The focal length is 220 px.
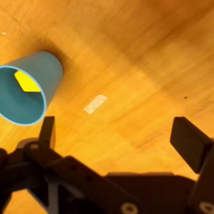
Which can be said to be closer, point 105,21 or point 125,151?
point 105,21

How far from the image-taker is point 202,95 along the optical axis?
288 mm

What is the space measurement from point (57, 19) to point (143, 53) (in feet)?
0.374

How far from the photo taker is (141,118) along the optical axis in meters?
0.322

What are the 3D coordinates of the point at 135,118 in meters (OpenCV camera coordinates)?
(0.040, 0.017, 0.325)

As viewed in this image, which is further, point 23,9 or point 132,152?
point 132,152

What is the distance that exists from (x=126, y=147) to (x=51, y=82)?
172 millimetres

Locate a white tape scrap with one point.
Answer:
(95, 104)

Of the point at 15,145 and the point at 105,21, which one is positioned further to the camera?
the point at 15,145

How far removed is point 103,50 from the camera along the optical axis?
0.912 feet

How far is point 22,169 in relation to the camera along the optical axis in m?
0.106

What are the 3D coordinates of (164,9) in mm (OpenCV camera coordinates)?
(60, -104, 243)

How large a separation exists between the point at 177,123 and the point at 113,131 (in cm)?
19.1

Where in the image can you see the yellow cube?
(27,83)

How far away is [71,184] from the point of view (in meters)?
0.080

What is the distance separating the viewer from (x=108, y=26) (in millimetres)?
262

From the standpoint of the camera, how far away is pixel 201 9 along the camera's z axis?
9.37 inches

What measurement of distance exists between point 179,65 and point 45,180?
0.225 metres

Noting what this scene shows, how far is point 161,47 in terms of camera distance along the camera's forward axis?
0.264 metres
